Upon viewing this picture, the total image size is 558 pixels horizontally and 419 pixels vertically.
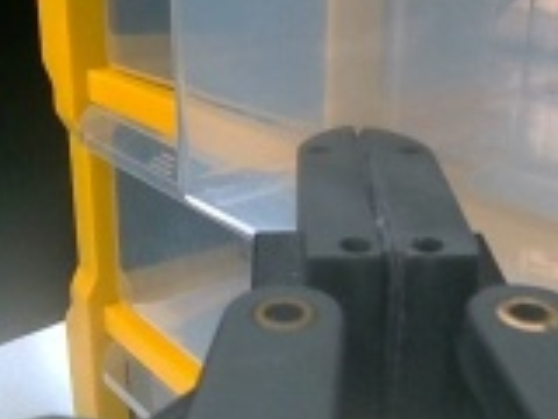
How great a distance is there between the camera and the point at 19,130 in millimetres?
1298

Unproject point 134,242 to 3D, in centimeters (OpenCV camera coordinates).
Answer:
(-5.4, 1.2, 28.8)

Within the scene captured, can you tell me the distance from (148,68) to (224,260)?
69 millimetres

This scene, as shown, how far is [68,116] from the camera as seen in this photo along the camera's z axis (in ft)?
0.92

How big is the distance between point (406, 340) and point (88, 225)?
22.6 centimetres

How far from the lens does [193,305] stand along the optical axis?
263 mm

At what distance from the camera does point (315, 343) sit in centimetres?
7.1

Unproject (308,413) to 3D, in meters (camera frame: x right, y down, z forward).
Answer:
(0.002, 0.016, 0.063)

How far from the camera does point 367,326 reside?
9.0 cm

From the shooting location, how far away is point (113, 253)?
0.983ft

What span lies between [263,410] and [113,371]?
0.835ft

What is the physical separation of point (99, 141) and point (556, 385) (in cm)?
21.5

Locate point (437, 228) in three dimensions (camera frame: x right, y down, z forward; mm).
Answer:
(19, 2, 93)

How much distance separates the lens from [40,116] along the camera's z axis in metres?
1.32

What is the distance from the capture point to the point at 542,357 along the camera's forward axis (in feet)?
0.23

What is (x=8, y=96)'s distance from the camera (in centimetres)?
126.8
